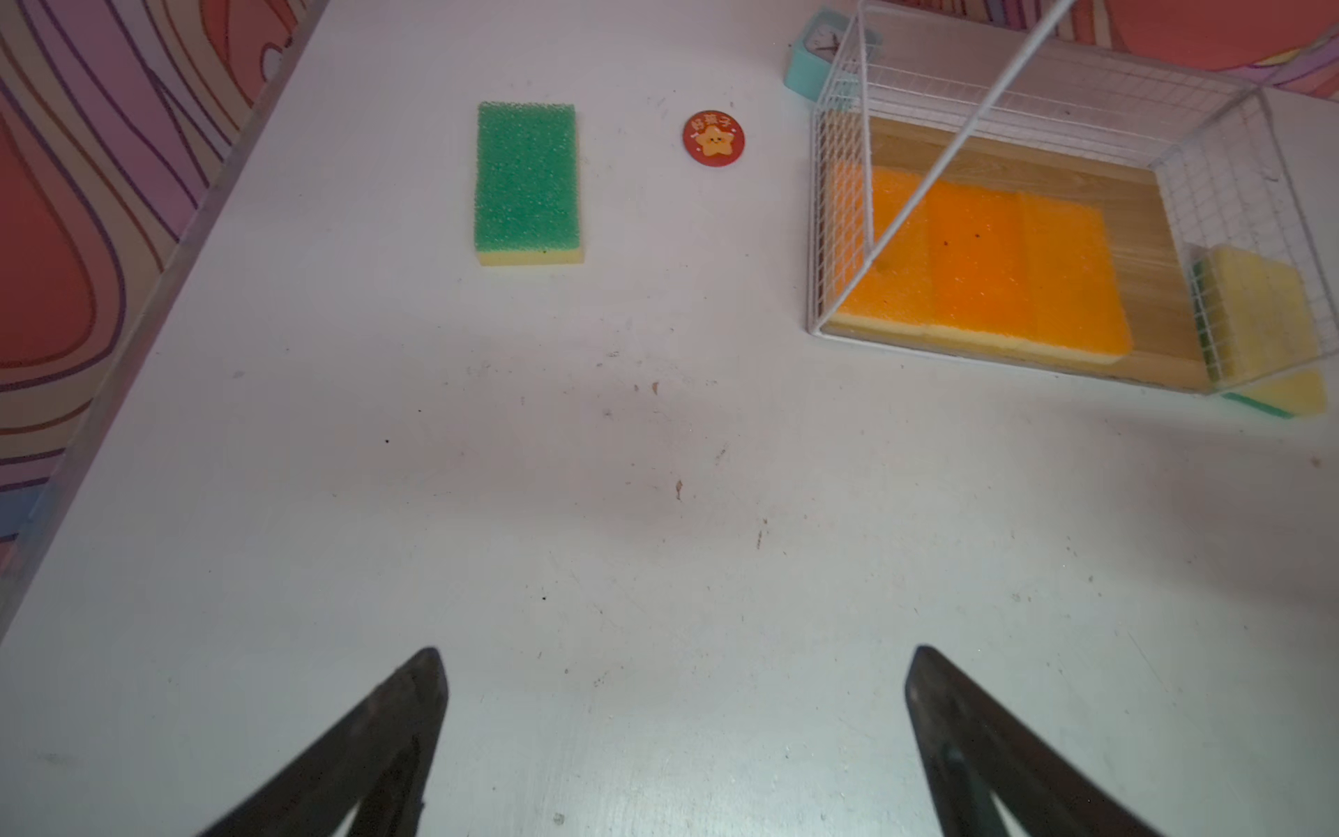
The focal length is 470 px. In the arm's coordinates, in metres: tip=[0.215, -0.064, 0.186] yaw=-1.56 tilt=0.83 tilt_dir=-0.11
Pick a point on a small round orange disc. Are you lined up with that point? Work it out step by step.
Small round orange disc: pixel (713, 134)
Going straight down, the gripper lands at: (627, 630)
Gap right in the picture: about 0.058 m
Gap up in the picture: about 0.333 m
Picture right, in the arm's axes = (cos(yaw), sin(yaw)) = (cos(-1.56), sin(-1.56)) = (0.011, -1.000)
Picture up, in the arm's axes = (-sin(yaw), cos(yaw)) = (1.000, 0.011)
Move = gap right * picture right + gap up * picture up = 0.058 * (0.011, -1.000) + 0.333 * (1.000, 0.011) = (0.334, -0.054) m
Goal = tip + move = (0.215, -0.064) + (0.334, -0.054) = (0.549, -0.118) m
Distance to move = sqrt(0.334^2 + (-0.054)^2) = 0.338 m
Lined up (within 0.02 m)? 0.338 >= 0.02, so no
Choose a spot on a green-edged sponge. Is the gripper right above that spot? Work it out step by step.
Green-edged sponge: pixel (527, 219)
Going straight down, the gripper lands at: (627, 630)
Gap right in the picture: about -0.073 m
Gap up in the picture: about 0.237 m
Picture right, in the arm's axes = (cos(yaw), sin(yaw)) = (cos(-1.56), sin(-1.56)) = (0.011, -1.000)
Picture up, in the arm's axes = (-sin(yaw), cos(yaw)) = (1.000, 0.011)
Move = gap right * picture right + gap up * picture up = -0.073 * (0.011, -1.000) + 0.237 * (1.000, 0.011) = (0.236, 0.076) m
Goal = tip + move = (0.215, -0.064) + (0.236, 0.076) = (0.451, 0.012) m
Distance to move = sqrt(0.236^2 + 0.076^2) = 0.248 m
Lined up (within 0.02 m)? 0.248 >= 0.02, so no
